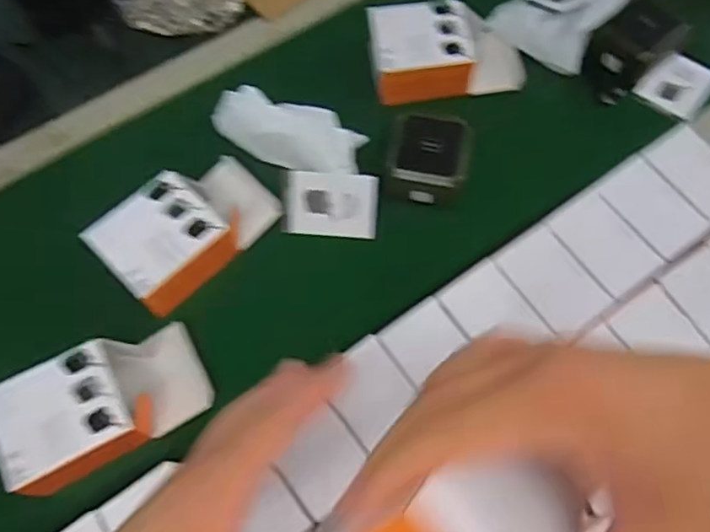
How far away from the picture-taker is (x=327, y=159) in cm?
69.9

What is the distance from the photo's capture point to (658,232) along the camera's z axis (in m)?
0.579

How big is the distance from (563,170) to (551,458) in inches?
25.40

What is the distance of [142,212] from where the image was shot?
2.183 ft

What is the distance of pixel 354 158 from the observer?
69.6 centimetres

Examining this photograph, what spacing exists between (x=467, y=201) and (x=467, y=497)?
0.652 metres

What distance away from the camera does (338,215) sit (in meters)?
0.715

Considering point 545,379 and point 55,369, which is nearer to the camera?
point 545,379

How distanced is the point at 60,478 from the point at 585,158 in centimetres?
68.3

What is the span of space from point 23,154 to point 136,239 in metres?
0.243

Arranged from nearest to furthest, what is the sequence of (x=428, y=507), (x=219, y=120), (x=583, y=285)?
(x=428, y=507)
(x=583, y=285)
(x=219, y=120)

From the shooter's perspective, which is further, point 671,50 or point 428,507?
point 671,50

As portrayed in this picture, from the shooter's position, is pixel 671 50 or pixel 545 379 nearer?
pixel 545 379

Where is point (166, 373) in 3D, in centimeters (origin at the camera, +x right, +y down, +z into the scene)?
(-18.4, 10.5, 62.5)

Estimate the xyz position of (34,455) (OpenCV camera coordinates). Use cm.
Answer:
(-28.4, 16.8, 57.3)

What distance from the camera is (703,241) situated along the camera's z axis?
1.882 ft

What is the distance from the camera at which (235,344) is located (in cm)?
85.4

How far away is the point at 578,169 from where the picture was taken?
0.798 m

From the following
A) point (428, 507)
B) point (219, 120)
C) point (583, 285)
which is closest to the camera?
point (428, 507)

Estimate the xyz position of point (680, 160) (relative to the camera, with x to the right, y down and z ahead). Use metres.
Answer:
(0.321, -0.104, 0.607)

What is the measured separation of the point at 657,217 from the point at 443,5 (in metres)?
0.375

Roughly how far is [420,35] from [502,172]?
202 millimetres

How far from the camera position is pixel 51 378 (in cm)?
59.5
